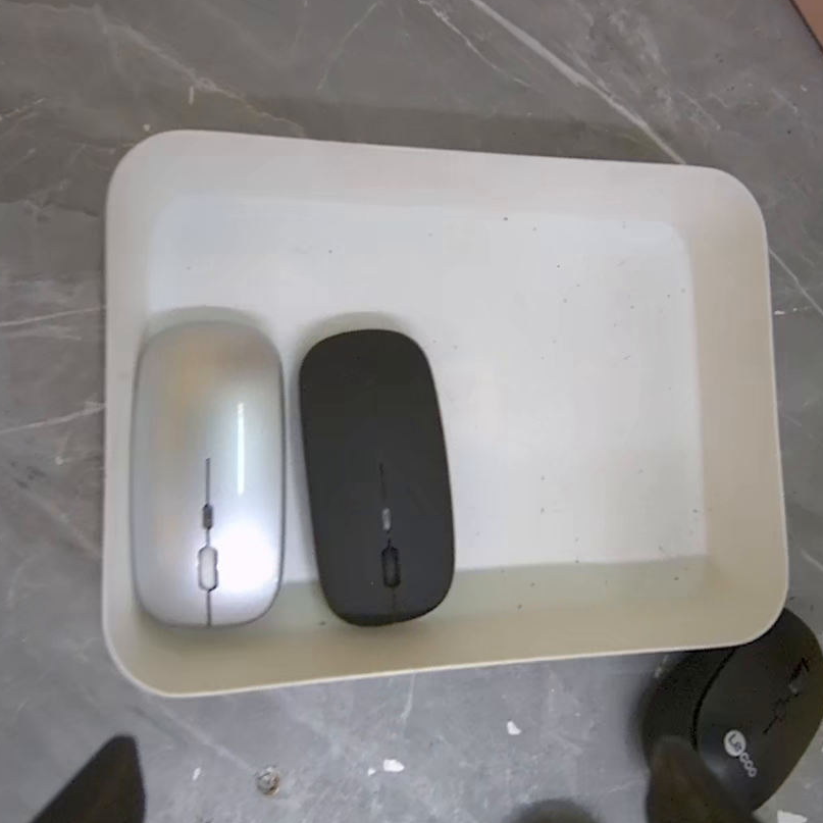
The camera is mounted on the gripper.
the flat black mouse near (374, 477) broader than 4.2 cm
Yes.
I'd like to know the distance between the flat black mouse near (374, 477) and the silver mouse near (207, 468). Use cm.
6.4 cm.
